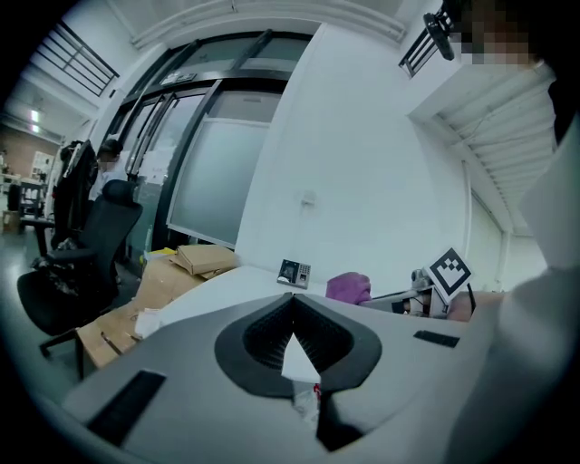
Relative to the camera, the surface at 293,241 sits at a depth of 844 mm.
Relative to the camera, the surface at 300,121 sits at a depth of 832 mm.
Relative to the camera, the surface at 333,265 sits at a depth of 844 mm.
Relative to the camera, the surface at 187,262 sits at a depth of 511 mm.
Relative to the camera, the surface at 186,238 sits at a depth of 1250 mm.
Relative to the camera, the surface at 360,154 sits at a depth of 852 mm.
